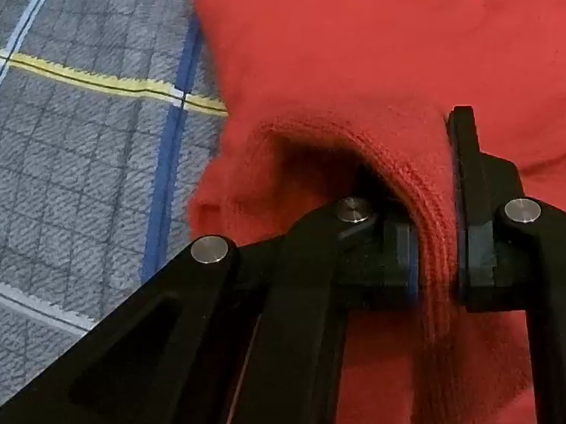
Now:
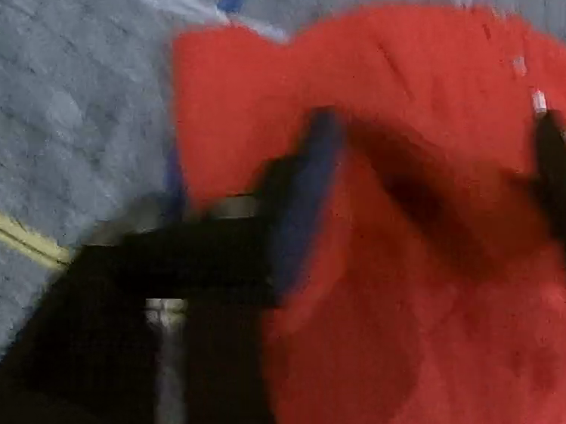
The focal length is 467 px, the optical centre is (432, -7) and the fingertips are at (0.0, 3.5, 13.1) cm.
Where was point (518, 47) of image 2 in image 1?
out of view
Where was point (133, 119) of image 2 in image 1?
[165, 3]
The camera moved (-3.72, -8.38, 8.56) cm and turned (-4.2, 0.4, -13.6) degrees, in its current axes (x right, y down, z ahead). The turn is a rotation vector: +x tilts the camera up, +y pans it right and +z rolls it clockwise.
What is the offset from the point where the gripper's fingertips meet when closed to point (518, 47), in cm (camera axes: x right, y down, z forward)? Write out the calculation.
Match in image 1: out of view, so can't triangulate
Depth: about 21.2 cm
Right of the camera = (x - centre x) * depth / focal length = (518 - 432) * 21.2 / 467 = 3.9 cm
Down from the camera = (y - centre y) * depth / focal length = (47 - (-7)) * 21.2 / 467 = 2.5 cm
Offset = (right, down, depth) - fingertips = (3.9, 2.5, 21.2) - (0.0, 3.5, 13.1) = (3.9, -1.0, 8.1) cm
If I closed now, would that point be between the fingertips? no
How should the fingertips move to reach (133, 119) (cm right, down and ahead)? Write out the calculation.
Match in image 1: (165, 3)
Lens distortion: too large to triangulate
Depth: about 12.5 cm
Right of the camera: about -9.7 cm
Down from the camera: about 4.1 cm
Offset = (right, down, depth) - fingertips = (-9.7, 4.1, 12.5) - (0.0, 3.5, 13.1) = (-9.7, 0.6, -0.6) cm
If I closed now, would that point be between the fingertips? no
